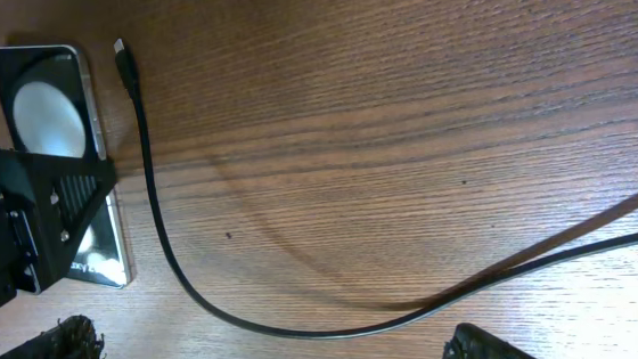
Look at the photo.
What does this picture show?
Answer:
A black cable with a small metal-tipped plug lies in a curve across a brown wood-grain surface, with a dark boxy object at the left edge.
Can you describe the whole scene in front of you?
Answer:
I'm looking at a brown wood-grain surface with a black cable curving across it, its plug end near the upper left and the other end running out of view on the right. At the left edge there is a dark object with a pale rounded shape and a silvery rim, partly covered by a black part. Two dark, rough-looking tips, probably my gripper's, show at the bottom edge.
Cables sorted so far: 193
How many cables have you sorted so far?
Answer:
193 cables
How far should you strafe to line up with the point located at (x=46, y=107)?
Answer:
left: 15.3 centimetres
